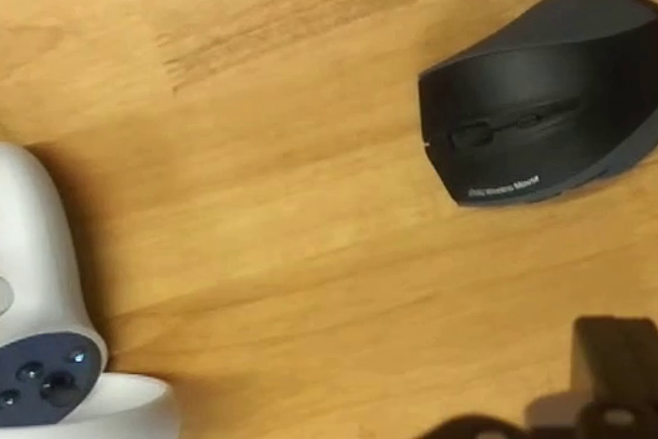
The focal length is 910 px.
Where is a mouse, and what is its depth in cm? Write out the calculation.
Position in the image: (558, 91)
Edges: (511, 21), (606, 177)
Span in pixels = √((606 − 511)² + (177 − 21)²) = 183 px
Physical span ≈ 6.6 cm
Depth = focal length × physical span / span in pixels = 910 × 6.6 / 183 = 32.8 cm
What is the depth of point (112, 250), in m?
0.379
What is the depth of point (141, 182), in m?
0.370
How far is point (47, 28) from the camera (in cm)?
35.3
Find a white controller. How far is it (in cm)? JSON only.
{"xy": [31, 222], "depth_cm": 34.7}
